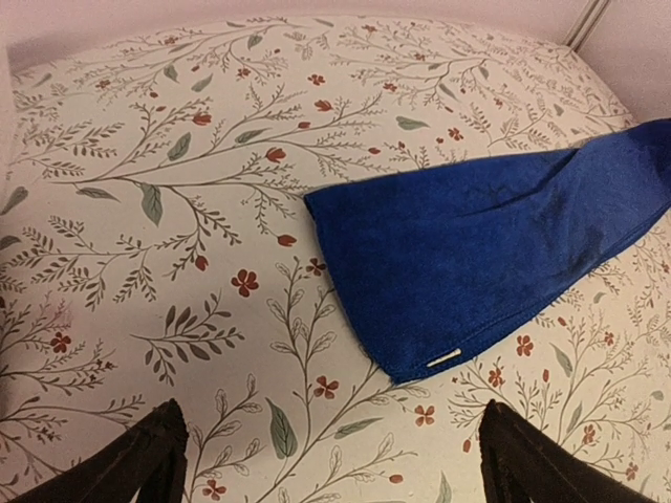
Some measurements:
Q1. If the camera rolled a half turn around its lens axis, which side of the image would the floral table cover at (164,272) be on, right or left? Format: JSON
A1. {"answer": "right"}

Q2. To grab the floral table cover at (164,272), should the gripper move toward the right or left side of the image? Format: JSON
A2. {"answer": "left"}

